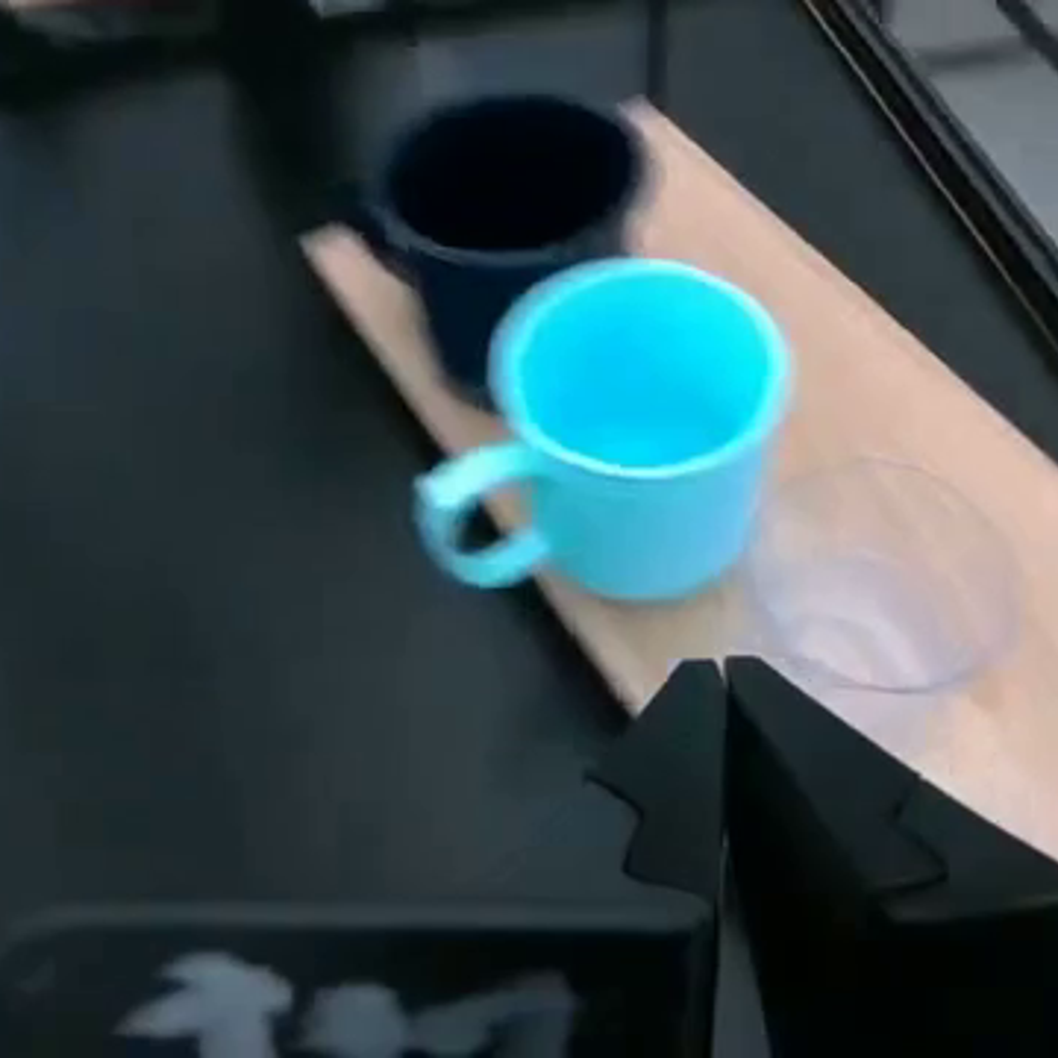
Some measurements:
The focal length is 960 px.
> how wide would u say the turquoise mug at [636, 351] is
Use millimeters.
Around 81 millimeters.
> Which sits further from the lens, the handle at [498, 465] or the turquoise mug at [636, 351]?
The turquoise mug.
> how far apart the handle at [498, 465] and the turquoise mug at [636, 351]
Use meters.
Around 0.07 meters.
